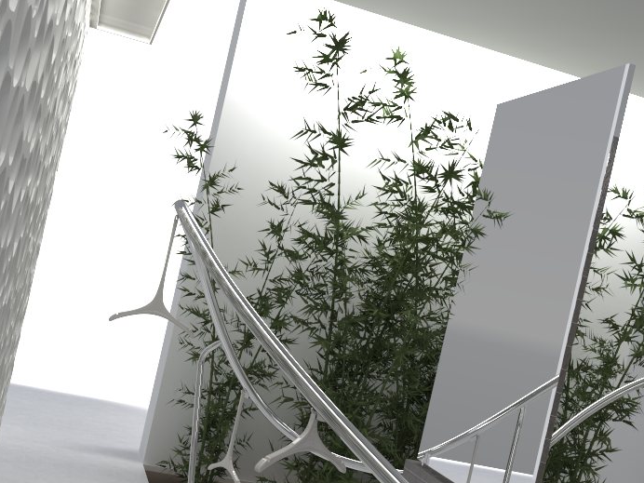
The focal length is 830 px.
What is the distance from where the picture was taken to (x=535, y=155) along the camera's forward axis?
4095 mm

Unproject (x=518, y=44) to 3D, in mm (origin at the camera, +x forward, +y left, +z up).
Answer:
(6597, -1515, 1521)

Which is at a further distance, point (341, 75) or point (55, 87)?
point (341, 75)

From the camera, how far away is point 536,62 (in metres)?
6.95

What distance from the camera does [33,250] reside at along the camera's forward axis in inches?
168

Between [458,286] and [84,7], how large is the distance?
240cm

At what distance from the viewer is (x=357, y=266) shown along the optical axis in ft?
22.9

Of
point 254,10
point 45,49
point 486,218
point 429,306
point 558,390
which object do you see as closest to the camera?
point 45,49

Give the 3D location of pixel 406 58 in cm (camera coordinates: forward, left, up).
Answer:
(766, -76, 166)

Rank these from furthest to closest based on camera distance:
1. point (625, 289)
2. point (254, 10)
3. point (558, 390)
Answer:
point (625, 289) → point (254, 10) → point (558, 390)

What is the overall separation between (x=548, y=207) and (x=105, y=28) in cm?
303

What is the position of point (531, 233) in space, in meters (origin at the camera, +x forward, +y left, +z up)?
(3.95, -0.98, 0.04)

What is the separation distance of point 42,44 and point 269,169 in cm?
525

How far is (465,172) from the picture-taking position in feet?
25.7

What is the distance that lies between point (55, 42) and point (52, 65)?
0.11 meters

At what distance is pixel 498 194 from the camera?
4349mm

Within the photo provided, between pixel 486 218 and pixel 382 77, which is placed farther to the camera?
pixel 382 77

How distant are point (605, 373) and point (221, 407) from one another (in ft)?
10.6

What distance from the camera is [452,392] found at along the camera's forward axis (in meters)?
4.30

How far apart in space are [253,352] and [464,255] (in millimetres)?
3174

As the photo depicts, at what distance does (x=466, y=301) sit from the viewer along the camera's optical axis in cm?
439

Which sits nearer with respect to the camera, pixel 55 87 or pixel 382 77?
pixel 55 87

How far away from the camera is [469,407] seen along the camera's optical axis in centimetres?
410
